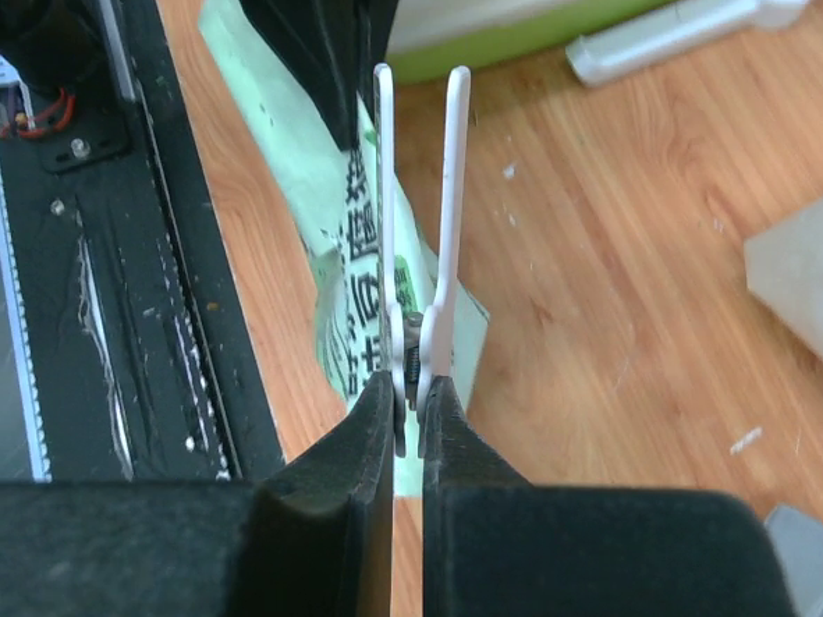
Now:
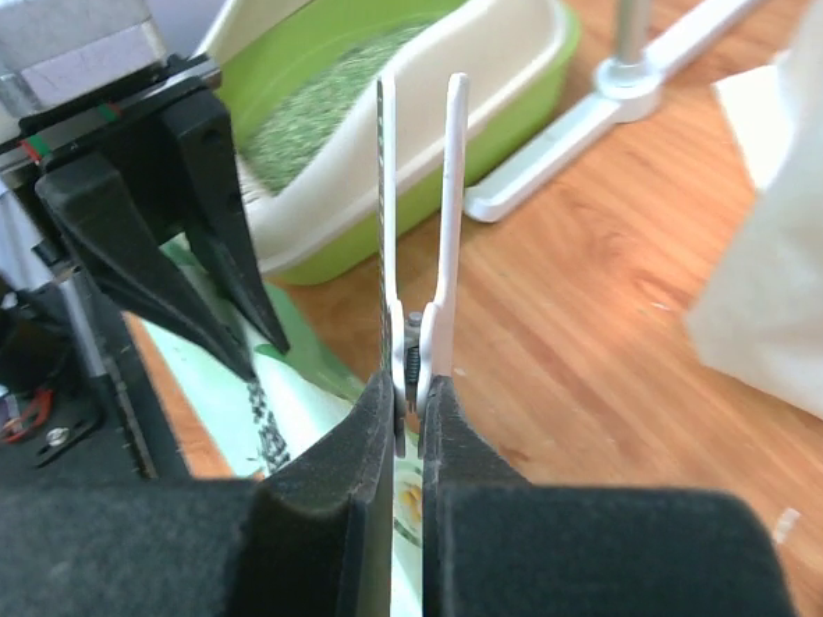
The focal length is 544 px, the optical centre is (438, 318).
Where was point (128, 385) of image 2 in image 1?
[156, 120]
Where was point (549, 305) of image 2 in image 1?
[615, 187]
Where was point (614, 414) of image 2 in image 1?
[641, 305]
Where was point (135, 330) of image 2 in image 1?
[178, 64]
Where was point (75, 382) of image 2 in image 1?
[104, 96]
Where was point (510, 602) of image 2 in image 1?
on the gripper
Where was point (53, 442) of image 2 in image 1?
[77, 152]
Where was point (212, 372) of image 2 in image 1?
[311, 134]
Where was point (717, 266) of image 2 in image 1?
[815, 203]
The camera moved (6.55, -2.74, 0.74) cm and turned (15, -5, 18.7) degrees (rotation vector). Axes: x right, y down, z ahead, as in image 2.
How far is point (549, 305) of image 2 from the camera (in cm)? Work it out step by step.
In image 1: (615, 187)
Lens distortion: small
With the camera's turn undone = (615, 187) rotated by (-15, 5, -18.7) degrees = (631, 271)
Parallax in x = 631 - 549 = 82 px
Pixels from centre = 631 - 438 = 193 px
Depth = (focal length * move right - pixels from centre * move ahead) / parallax = (544 * 6.55 - 193 * 0.74) / 82 = (3563.2 - 142.82) / 82 = 3420.38 / 82 = 41.7 cm
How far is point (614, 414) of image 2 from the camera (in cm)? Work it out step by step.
In image 1: (641, 305)
Lens distortion: small
With the camera's turn undone = (641, 305) rotated by (-15, 5, -18.7) degrees = (707, 373)
Parallax in x = 707 - 614 = 93 px
Pixels from centre = 707 - 438 = 269 px
Depth = (focal length * move right - pixels from centre * move ahead) / parallax = (544 * 6.55 - 269 * 0.74) / 93 = (3563.2 - 199.06) / 93 = 3364.14 / 93 = 36.2 cm
